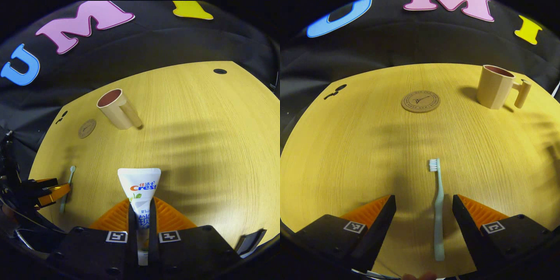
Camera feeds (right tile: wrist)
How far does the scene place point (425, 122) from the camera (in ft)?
0.793

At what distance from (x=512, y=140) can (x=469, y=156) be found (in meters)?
0.111

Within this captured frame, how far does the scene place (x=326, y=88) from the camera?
0.435 m

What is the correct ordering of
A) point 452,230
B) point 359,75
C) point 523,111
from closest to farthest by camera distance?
point 452,230
point 523,111
point 359,75

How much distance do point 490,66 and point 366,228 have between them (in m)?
0.363

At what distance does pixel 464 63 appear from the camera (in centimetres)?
46.2

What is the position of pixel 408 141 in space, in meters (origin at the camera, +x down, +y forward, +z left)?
(0.003, 0.214, 0.020)

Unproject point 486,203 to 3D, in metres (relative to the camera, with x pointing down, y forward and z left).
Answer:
(0.103, 0.137, -0.095)

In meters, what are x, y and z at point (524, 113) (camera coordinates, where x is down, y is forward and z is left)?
(-0.089, 0.253, -0.295)

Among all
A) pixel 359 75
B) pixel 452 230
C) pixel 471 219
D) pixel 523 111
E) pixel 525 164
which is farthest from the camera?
pixel 359 75

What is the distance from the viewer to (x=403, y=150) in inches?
8.00

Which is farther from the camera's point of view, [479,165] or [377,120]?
[377,120]

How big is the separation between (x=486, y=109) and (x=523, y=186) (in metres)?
0.210

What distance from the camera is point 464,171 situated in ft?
0.569

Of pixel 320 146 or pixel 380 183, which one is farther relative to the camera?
pixel 320 146

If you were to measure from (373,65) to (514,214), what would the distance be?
70.0 centimetres

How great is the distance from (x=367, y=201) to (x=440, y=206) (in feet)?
0.346

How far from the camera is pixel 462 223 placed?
0.090m

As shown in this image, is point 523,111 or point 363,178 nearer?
point 363,178

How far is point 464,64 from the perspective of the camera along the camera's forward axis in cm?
45.1

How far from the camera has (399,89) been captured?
13.12 inches

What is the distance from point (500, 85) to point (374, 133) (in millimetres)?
275

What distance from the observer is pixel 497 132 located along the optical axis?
216mm
